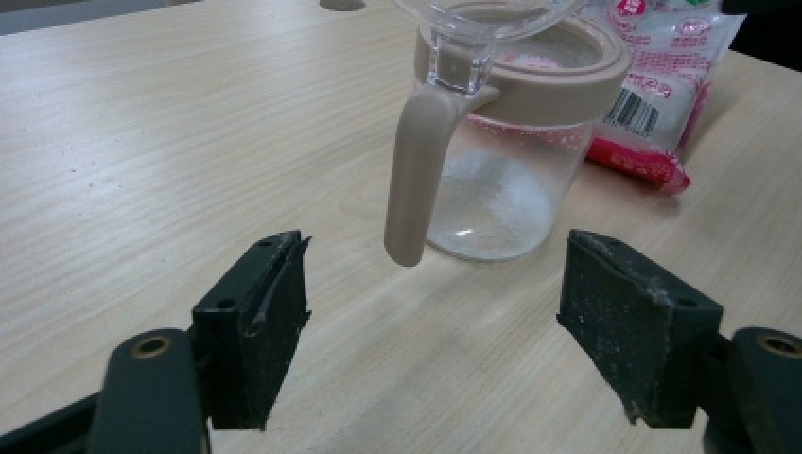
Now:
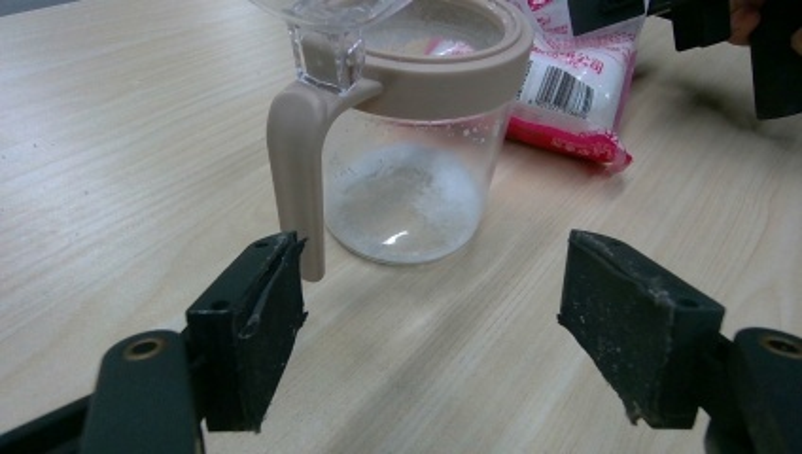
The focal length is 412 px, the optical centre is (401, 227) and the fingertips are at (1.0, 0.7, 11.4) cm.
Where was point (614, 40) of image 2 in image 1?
[688, 67]
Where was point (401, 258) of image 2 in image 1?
[479, 254]
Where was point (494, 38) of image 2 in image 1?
[585, 57]
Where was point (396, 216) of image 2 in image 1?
[472, 215]
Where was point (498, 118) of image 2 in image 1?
[588, 129]
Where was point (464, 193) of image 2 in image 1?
[535, 200]
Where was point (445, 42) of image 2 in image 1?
[528, 57]
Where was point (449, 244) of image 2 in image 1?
[522, 246]
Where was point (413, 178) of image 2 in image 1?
[489, 182]
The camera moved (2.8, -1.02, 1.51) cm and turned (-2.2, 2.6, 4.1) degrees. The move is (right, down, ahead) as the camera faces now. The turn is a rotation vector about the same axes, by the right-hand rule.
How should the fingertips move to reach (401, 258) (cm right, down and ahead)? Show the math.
Same point in image 1: (479, 254)
Lens distortion: small
Without the rotation = (479, 254) rotated by (2.2, -2.6, -4.1) degrees = (461, 233)
Disparity in x = 461 - 401 = 60 px
Pixels from centre = 461 - 401 = 60 px
Depth = (focal length * move right - pixels from centre * move ahead) / disparity = (412 * 2.8 - 60 * 1.51) / 60 = (1153.6 - 90.6) / 60 = 1063 / 60 = 17.7 cm
Right of the camera = (x - centre x) * depth / focal length = (401 - 401) * 17.7 / 412 = 0.0 cm
Down from the camera = (y - centre y) * depth / focal length = (258 - 227) * 17.7 / 412 = 1.3 cm
Offset = (right, down, depth) - fingertips = (0.0, 1.3, 17.7) - (1.0, 0.7, 11.4) = (-1.0, 0.6, 6.3) cm
Would closing now pinch that exact spot? no
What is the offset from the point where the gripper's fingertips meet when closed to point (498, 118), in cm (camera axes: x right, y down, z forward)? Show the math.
Same point in image 1: (588, 129)
Lens distortion: small
Without the rotation = (588, 129) rotated by (2.2, -2.6, -4.1) degrees = (560, 102)
Disparity in x = 560 - 498 = 62 px
Pixels from centre = 560 - 401 = 159 px
Depth = (focal length * move right - pixels from centre * move ahead) / disparity = (412 * 2.8 - 159 * 1.51) / 62 = (1153.6 - 240.09) / 62 = 913.51 / 62 = 14.7 cm
Right of the camera = (x - centre x) * depth / focal length = (498 - 401) * 14.7 / 412 = 3.5 cm
Down from the camera = (y - centre y) * depth / focal length = (118 - 227) * 14.7 / 412 = -3.9 cm
Offset = (right, down, depth) - fingertips = (3.5, -3.9, 14.7) - (1.0, 0.7, 11.4) = (2.5, -4.6, 3.3) cm
Would closing now pinch that exact spot? no
